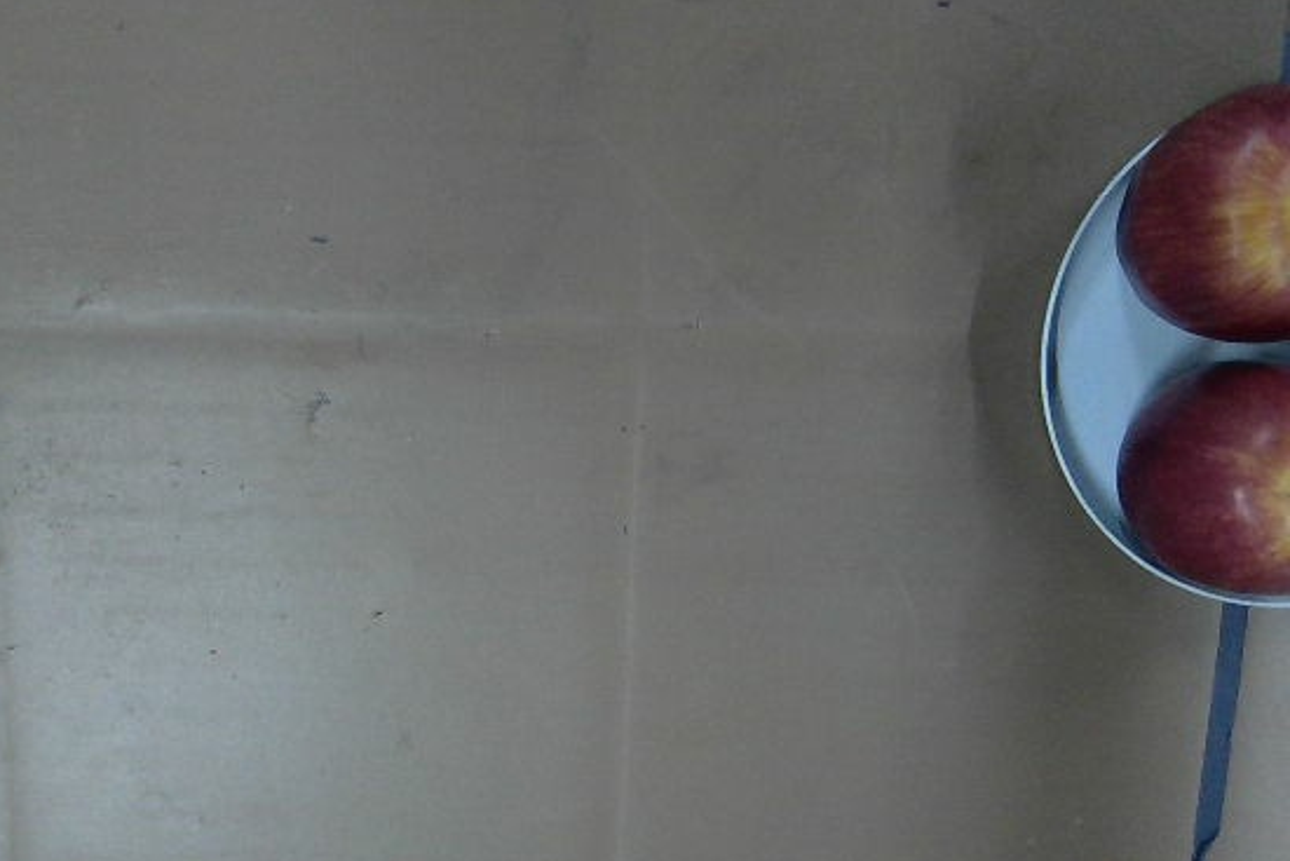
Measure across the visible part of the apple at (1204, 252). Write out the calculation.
True size ≈ 7.0 cm
Edge pixels: (1204, 109), (1204, 336)
Size in the image = 336 - 109 = 227 px
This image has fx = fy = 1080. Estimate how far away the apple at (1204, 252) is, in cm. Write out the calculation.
Distance from the camera = focal length · true size / size in the image = 1080 · 7.0 / 227 = 33.3 cm
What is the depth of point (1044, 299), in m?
0.395
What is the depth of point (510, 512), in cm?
40.9
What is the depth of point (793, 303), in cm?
39.7
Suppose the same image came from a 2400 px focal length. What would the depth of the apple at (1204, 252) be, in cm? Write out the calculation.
Distance from the camera = focal length · true size / size in the image = 2400 · 7.0 / 227 = 74.0 cm
